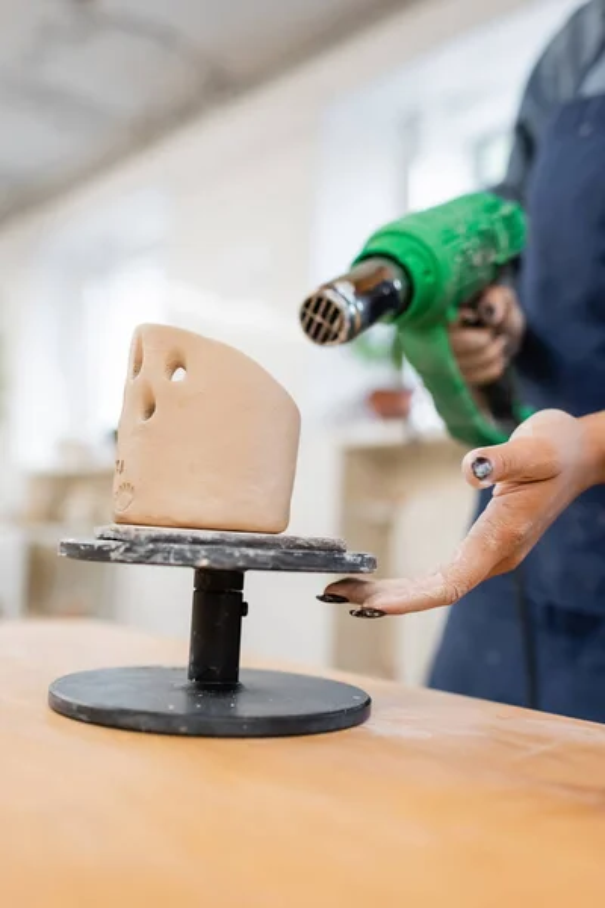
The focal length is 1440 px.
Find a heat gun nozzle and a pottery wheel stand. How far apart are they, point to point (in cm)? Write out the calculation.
Heat gun nozzle: at (354, 303), depth ≈ 90.1 cm
Pottery wheel stand: at (212, 643), depth ≈ 86.4 cm
Gap in the image plane ≈ 22.6 cm
Depth gap = 90.1 − 86.4 = 3.7 cm
Straight-line distance = √(gap in the image plane² + depth gap²) = √(22.6² + 3.7²) = 22.9 cm
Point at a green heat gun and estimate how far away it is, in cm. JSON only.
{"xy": [431, 301], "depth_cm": 99.0}
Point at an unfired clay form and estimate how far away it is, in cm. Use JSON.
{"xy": [203, 438], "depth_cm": 83.9}
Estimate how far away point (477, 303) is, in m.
1.080
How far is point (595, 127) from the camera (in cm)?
122.6
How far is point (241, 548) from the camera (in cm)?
77.8
